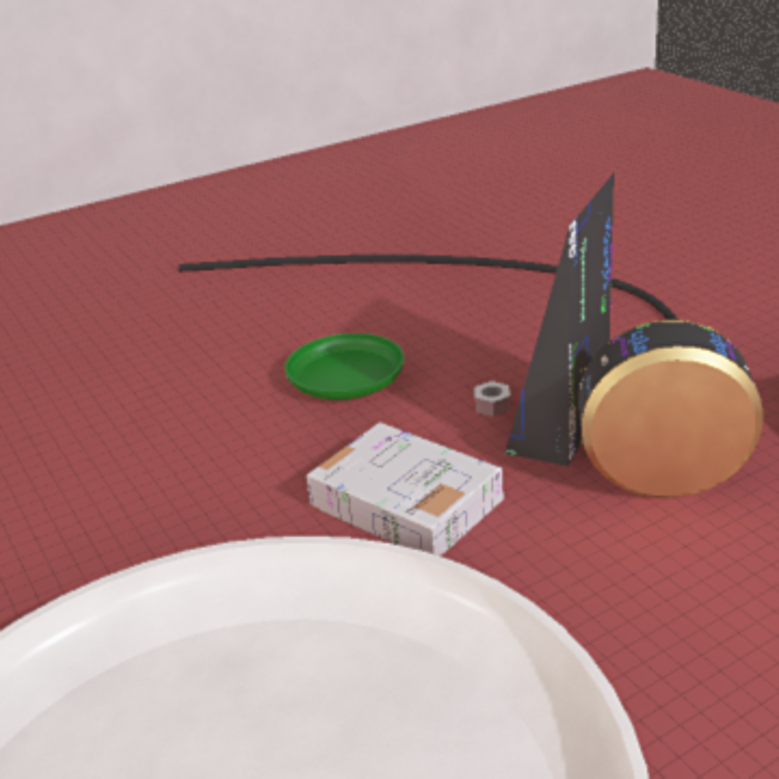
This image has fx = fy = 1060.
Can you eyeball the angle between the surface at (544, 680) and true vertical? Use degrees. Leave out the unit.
55

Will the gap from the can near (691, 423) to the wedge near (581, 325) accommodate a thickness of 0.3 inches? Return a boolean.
false

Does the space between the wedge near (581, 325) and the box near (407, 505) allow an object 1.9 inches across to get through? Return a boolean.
false

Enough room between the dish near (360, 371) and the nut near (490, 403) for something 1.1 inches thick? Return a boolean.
true

